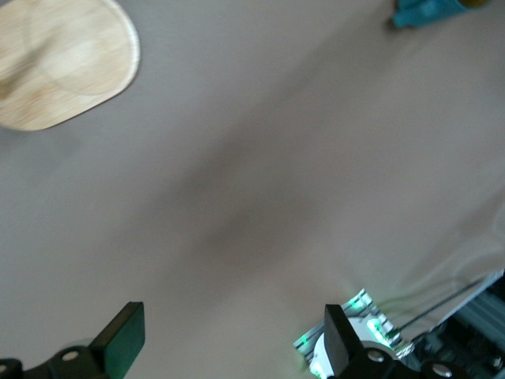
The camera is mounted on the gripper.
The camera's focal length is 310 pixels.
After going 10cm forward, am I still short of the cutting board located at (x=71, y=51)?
Yes
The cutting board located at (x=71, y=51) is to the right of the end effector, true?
No
